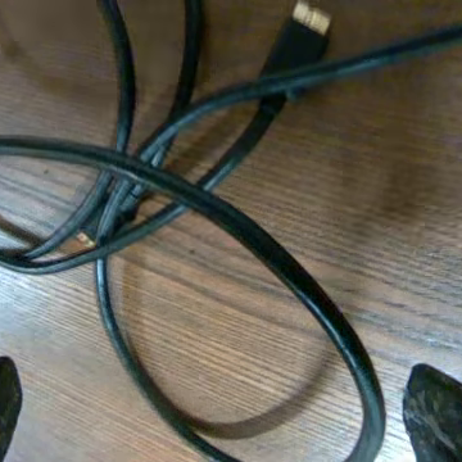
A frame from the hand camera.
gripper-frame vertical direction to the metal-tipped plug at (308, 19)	Up
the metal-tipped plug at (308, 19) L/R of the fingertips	Right
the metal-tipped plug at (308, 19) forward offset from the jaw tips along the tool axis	8.0 cm
